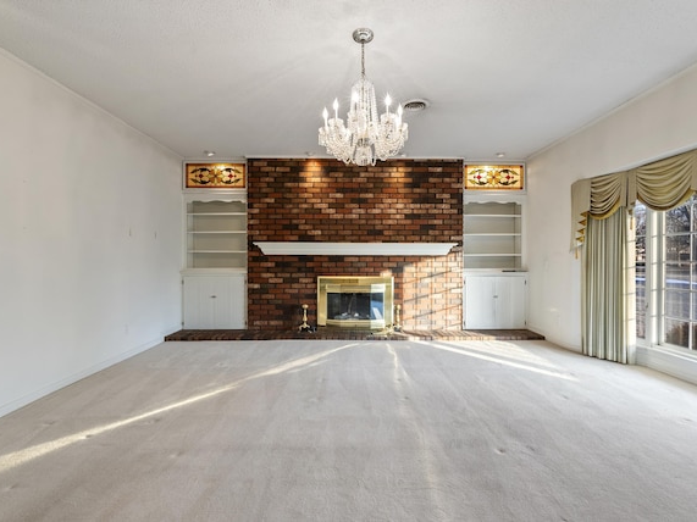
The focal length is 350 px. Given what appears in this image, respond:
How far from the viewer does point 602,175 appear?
3764 mm

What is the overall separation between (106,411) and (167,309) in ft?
8.03

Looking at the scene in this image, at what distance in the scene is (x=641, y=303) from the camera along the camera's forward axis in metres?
3.63

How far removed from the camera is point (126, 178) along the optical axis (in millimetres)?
4027

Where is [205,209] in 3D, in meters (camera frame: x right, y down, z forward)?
(-2.29, -0.84, 5.68)

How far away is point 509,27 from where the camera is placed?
2242 millimetres

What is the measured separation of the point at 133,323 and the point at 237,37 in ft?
11.0

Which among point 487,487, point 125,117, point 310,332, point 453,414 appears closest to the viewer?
point 487,487

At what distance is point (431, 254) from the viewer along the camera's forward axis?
17.0ft

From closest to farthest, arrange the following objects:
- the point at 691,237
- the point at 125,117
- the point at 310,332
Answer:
the point at 691,237, the point at 125,117, the point at 310,332

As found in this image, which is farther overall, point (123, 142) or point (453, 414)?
point (123, 142)

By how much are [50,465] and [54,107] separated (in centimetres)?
281

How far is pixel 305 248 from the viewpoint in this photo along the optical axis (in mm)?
5170

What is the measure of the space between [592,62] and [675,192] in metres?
1.33

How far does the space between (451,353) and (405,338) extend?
0.76 meters

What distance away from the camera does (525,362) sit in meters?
3.75

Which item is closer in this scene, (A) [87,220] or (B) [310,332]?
(A) [87,220]

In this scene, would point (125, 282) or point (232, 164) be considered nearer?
point (125, 282)

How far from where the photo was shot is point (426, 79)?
2.93 metres

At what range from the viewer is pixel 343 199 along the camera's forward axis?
524 cm

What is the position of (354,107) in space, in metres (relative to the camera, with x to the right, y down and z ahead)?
(0.05, -1.08, 2.47)

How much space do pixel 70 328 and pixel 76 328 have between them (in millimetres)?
74

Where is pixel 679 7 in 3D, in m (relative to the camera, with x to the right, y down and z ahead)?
(1.97, -1.51, 2.04)
